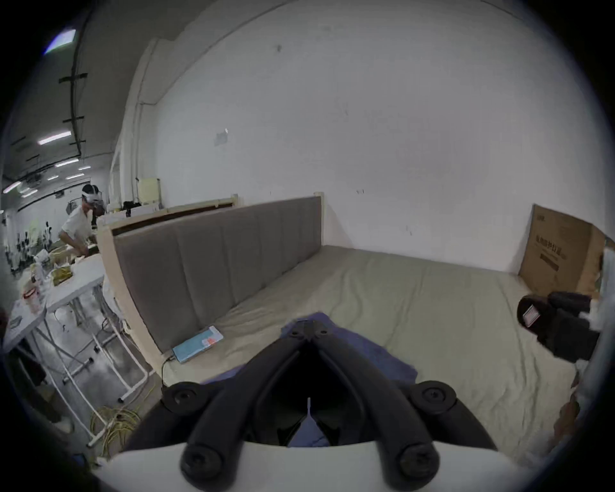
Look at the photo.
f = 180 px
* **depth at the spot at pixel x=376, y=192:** 1062 millimeters
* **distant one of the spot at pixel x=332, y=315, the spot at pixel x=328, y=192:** the spot at pixel x=328, y=192
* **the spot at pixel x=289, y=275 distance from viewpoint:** 873 millimeters
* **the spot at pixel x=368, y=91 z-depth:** 852 millimeters
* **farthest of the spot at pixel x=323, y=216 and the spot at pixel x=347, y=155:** the spot at pixel x=323, y=216
